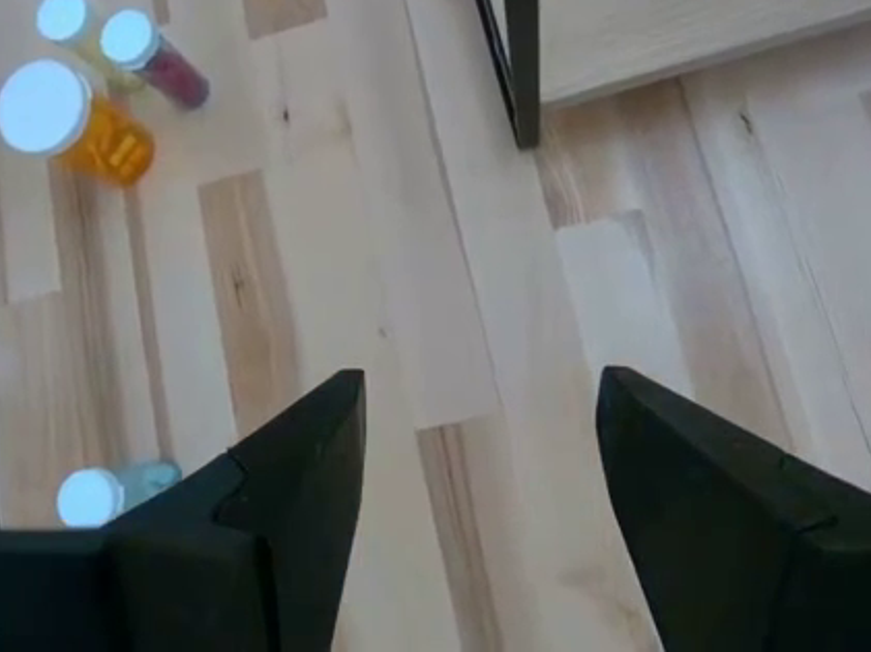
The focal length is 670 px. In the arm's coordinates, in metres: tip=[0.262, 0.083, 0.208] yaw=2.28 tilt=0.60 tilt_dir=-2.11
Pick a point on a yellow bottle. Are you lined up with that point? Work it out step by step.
Yellow bottle: at (67, 19)
Going straight down, the gripper lands at: (544, 409)
Error right in the image ≈ -0.216 m
Error up in the image ≈ 0.181 m
Image right, in the arm's axes = (cos(yaw), sin(yaw)) = (cos(2.28), sin(2.28)) = (-0.651, 0.759)
Image up, in the arm's axes = (-sin(yaw), cos(yaw)) = (-0.759, -0.651)
Move = error right × image right + error up × image up = -0.216 × (-0.651, 0.759) + 0.181 × (-0.759, -0.651) = (0.003, -0.282) m
New position = tip + move = (0.262, 0.083) + (0.003, -0.282) = (0.265, -0.199) m
Distance to move = √(0.003² + (-0.282)²) = 0.282 m
Lined up (within 0.02 m)? 0.282 ≥ 0.02, so no
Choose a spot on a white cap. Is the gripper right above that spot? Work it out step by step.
White cap: at (44, 104)
Going straight down, the gripper lands at: (544, 409)
Error right in the image ≈ -0.220 m
Error up in the image ≈ 0.136 m
Image right, in the arm's axes = (cos(yaw), sin(yaw)) = (cos(2.28), sin(2.28)) = (-0.651, 0.759)
Image up, in the arm's axes = (-sin(yaw), cos(yaw)) = (-0.759, -0.651)
Move = error right × image right + error up × image up = -0.220 × (-0.651, 0.759) + 0.136 × (-0.759, -0.651) = (0.040, -0.256) m
New position = tip + move = (0.262, 0.083) + (0.040, -0.256) = (0.302, -0.173) m
Distance to move = √(0.040² + (-0.256)²) = 0.259 m
Lined up (within 0.02 m)? 0.259 ≥ 0.02, so no
